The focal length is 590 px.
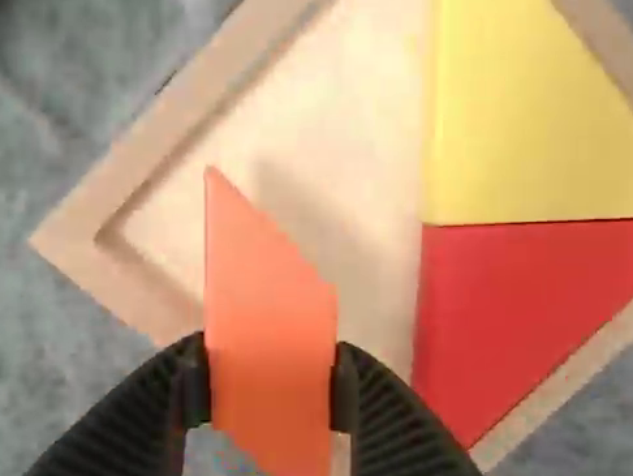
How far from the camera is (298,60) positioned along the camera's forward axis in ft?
0.420

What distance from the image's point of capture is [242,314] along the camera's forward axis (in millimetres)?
118

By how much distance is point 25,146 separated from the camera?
125 mm

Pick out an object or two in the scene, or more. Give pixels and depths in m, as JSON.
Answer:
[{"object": "yellow triangle", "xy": [524, 121], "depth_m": 0.132}, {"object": "orange parallelogram", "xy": [266, 329], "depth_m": 0.119}, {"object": "square wooden tray", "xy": [82, 230], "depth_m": 0.122}, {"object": "red triangle", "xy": [511, 304], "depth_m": 0.141}]

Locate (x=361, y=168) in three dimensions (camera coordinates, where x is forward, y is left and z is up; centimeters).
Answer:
(13.6, -1.0, 1.6)

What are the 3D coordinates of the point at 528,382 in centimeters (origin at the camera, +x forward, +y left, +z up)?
(14.6, -5.2, -3.6)

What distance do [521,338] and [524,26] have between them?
0.231 ft

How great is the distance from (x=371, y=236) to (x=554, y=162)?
43 mm

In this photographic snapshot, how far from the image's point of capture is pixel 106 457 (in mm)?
87

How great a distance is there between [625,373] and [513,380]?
0.038m

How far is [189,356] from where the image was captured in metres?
0.113

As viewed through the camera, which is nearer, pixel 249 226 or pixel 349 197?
pixel 249 226

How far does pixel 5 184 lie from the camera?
4.93 inches

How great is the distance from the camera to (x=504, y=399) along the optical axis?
0.480ft

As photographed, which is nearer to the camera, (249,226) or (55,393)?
(249,226)

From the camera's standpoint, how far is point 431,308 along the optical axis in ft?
0.454

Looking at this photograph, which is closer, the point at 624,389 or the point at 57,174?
the point at 57,174
